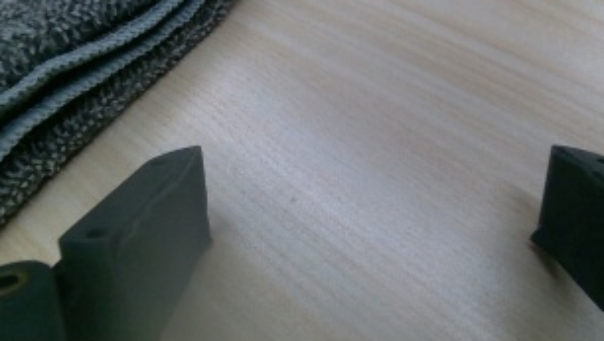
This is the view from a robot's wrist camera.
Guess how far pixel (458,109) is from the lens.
Roughly 4.6 inches.
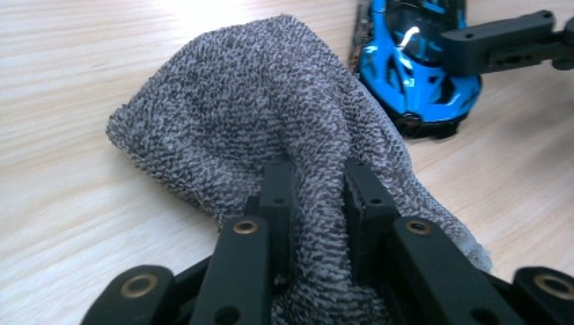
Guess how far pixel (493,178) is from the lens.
Roughly 6.1 inches.
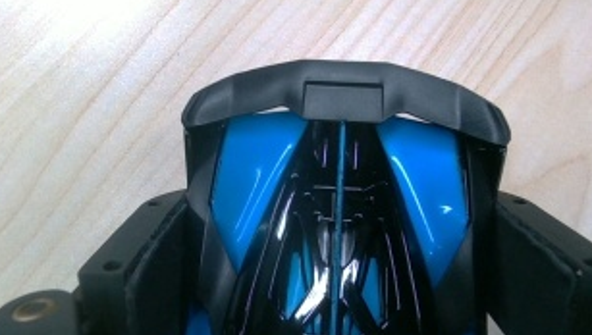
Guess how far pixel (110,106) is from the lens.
Roughly 5.1 inches.
